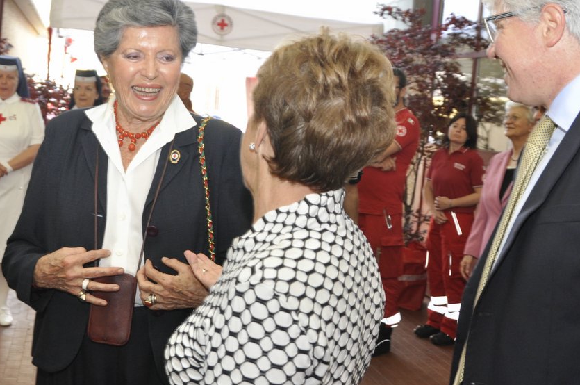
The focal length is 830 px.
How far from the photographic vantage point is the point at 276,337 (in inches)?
53.7

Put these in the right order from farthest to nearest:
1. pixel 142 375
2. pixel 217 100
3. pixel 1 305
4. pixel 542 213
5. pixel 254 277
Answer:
pixel 217 100 → pixel 1 305 → pixel 142 375 → pixel 542 213 → pixel 254 277

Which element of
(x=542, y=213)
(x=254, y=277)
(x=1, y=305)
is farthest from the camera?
(x=1, y=305)

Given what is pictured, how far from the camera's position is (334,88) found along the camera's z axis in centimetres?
149

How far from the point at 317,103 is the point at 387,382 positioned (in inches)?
174

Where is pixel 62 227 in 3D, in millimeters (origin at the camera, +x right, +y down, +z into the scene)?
(-608, 93, 2227)

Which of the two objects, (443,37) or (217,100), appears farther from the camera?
(217,100)

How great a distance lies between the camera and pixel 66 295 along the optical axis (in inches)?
86.3

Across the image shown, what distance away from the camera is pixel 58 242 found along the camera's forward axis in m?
2.24

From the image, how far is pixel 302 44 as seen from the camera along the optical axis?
5.08 feet

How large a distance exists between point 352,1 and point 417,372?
16006 mm

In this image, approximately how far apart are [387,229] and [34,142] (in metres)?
2.89

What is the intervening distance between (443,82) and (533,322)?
23.6 feet

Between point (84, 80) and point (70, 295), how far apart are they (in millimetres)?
5079

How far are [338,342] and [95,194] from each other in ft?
3.38

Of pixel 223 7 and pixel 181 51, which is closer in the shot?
pixel 181 51

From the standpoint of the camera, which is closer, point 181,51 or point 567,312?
point 567,312

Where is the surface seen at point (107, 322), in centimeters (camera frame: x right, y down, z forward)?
(-45, 32, 206)

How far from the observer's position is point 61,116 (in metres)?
2.39

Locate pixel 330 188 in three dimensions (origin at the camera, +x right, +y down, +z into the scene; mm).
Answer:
(76, -7, 1539)

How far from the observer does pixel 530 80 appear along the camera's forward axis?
6.01 feet

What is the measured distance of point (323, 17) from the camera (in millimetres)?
9920

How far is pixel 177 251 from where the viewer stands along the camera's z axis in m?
2.20
